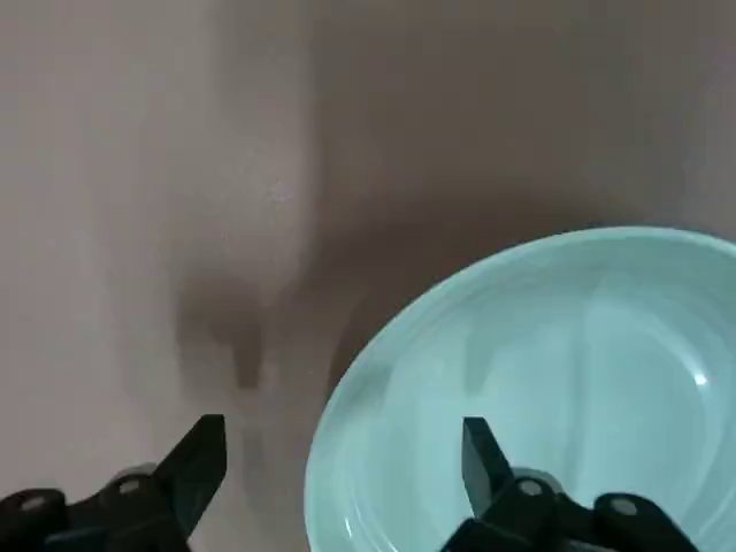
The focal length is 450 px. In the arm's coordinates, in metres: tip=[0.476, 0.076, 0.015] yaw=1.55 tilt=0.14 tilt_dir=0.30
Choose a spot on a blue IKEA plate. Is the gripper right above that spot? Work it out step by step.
Blue IKEA plate: at (589, 339)
Spot straight below the gripper: (346, 422)
Offset right in the picture ≈ 0.092 m
Offset up in the picture ≈ 0.024 m
Picture right, in the arm's axes = (cos(yaw), sin(yaw)) = (cos(1.55), sin(1.55)) = (0.021, 1.000)
Picture up, in the arm's axes = (-sin(yaw), cos(yaw)) = (-1.000, 0.021)
Move = offset right × picture right + offset up × picture up = 0.092 × (0.021, 1.000) + 0.024 × (-1.000, 0.021) = (-0.022, 0.093) m
Target = tip + move = (0.476, 0.076) + (-0.022, 0.093) = (0.454, 0.169) m
Distance to move = √((-0.022)² + 0.093²) = 0.096 m
Lined up (within 0.02 m)? 0.096 ≥ 0.02, so no
